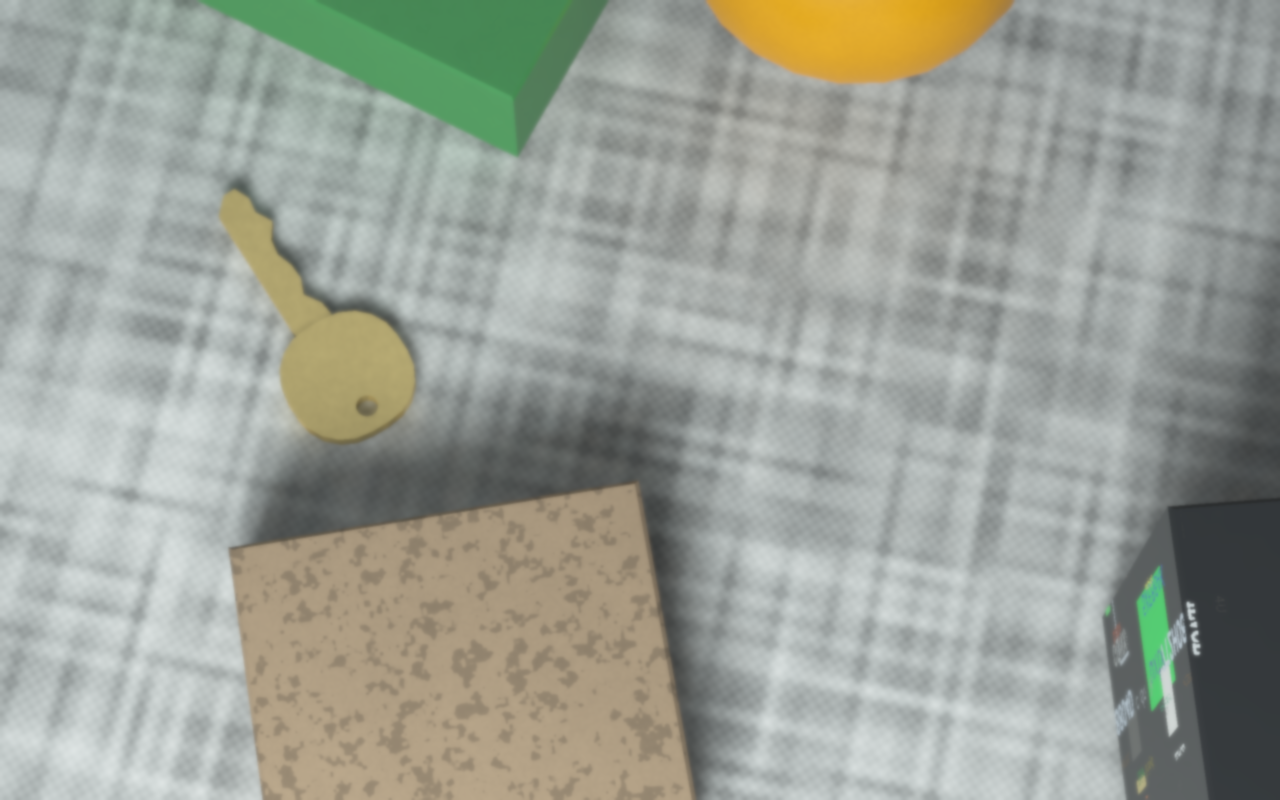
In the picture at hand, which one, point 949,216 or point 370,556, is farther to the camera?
point 949,216

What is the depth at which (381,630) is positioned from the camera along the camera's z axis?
1.737ft

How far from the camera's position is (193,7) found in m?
0.59

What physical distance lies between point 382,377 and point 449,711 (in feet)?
0.23

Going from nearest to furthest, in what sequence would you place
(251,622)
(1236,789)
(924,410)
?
(1236,789)
(251,622)
(924,410)

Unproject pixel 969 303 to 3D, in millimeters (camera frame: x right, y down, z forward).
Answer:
(60, -18, 572)

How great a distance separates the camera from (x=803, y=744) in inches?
21.48

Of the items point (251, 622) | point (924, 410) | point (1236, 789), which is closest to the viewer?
point (1236, 789)

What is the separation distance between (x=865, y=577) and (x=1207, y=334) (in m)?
0.08

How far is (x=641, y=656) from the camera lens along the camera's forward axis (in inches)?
20.79

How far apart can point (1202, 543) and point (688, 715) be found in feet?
0.35

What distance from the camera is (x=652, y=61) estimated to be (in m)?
0.59

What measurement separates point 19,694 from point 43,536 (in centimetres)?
2.9

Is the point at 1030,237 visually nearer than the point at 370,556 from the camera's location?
No

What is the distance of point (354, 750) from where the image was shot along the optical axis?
1.715 feet

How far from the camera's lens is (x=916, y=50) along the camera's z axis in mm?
549

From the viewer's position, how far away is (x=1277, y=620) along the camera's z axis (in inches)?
18.89

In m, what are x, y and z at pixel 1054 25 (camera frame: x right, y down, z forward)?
(0.078, -0.071, 0.589)

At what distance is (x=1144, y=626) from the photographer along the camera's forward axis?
513 mm

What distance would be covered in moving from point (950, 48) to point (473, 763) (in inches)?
5.99

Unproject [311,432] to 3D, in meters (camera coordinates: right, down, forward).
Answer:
(-0.059, 0.006, 0.561)

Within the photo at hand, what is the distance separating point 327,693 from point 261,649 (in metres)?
0.01

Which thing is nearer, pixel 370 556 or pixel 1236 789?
pixel 1236 789
